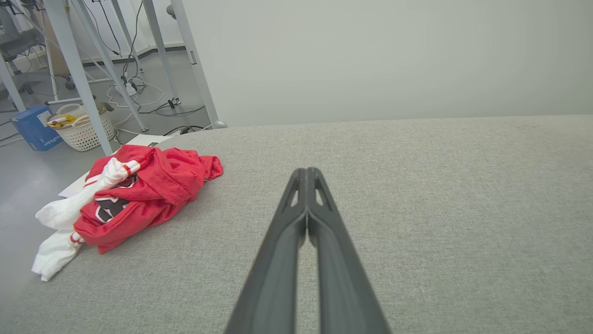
quick q: the point at x=338, y=163 farther from cam than the white woven basket seen at x=86, y=133?
no

I need the actual distance from the point at x=349, y=200 to the blue box seen at x=34, y=128, not the on-screen one. No need to be exact.
Estimated: 1.64 meters.

The blue box seen at x=34, y=128 — depth? No need to be exact.
That's 1.13 meters.

Estimate the distance between the camera and the point at x=253, y=29. No need to be exact.
I'd estimate 0.56 meters.

